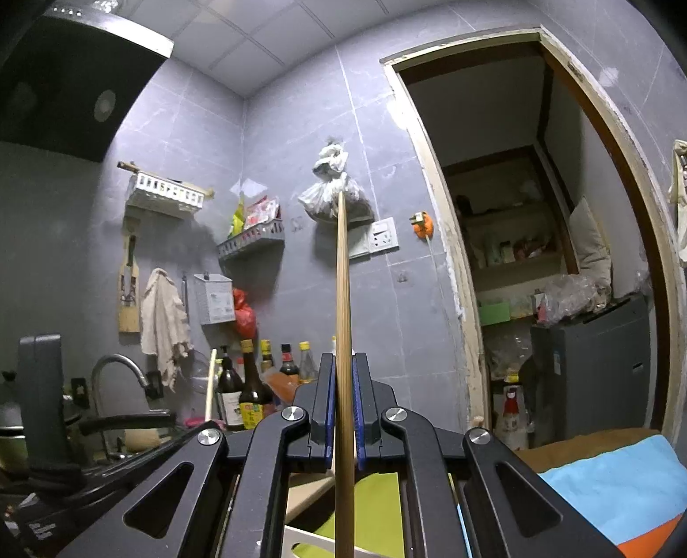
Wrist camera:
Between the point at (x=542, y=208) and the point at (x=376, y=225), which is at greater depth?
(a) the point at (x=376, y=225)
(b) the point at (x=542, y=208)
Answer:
(b)
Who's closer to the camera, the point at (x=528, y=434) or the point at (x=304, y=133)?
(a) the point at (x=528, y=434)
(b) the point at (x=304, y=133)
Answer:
(b)
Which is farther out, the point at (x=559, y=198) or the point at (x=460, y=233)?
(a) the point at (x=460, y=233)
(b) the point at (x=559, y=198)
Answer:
(b)
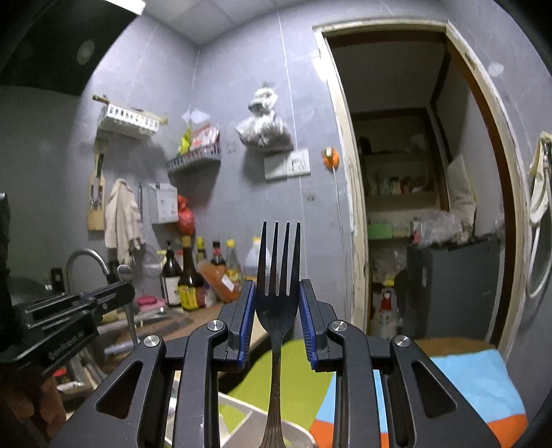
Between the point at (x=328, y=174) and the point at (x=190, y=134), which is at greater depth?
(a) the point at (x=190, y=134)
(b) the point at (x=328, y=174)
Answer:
(a)
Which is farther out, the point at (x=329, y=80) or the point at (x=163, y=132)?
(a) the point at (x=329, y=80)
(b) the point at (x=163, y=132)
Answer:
(b)
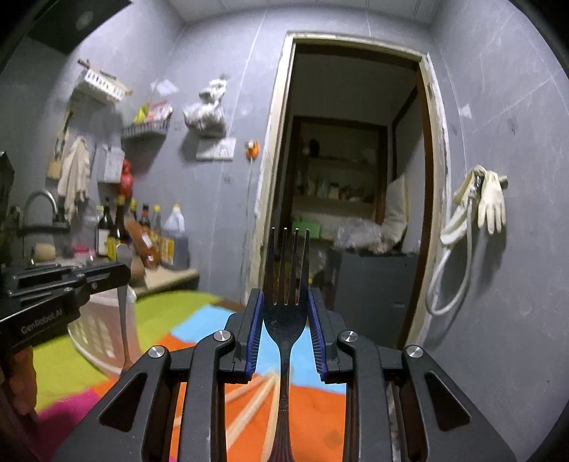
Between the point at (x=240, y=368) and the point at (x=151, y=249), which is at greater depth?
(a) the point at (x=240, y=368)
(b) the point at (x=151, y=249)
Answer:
(b)
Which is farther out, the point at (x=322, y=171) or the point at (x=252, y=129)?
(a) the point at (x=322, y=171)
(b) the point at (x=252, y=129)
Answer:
(a)
